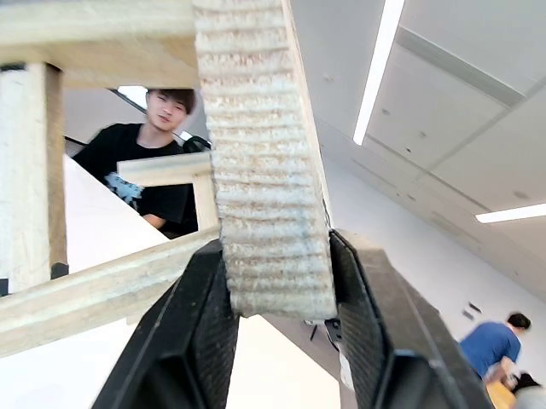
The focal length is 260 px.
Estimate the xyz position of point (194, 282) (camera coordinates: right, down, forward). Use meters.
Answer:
(-0.021, 0.016, 0.064)

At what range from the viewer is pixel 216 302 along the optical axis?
0.213 ft

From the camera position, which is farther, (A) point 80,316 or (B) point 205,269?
(A) point 80,316

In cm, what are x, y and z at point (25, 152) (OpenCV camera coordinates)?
(-10.8, -2.9, 10.9)

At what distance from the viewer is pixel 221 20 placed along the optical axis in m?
0.078

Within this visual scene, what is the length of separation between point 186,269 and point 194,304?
0.45 inches

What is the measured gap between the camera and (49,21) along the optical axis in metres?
0.102

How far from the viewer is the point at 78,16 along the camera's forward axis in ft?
0.335

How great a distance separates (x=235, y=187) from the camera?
0.075 m

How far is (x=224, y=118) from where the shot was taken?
0.077 m

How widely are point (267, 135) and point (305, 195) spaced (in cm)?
2.1

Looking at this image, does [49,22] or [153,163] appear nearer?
[49,22]

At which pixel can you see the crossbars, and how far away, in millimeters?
[95,295], 98 millimeters

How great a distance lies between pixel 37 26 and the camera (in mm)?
102

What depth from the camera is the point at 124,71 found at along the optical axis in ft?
0.416

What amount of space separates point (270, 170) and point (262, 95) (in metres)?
0.023
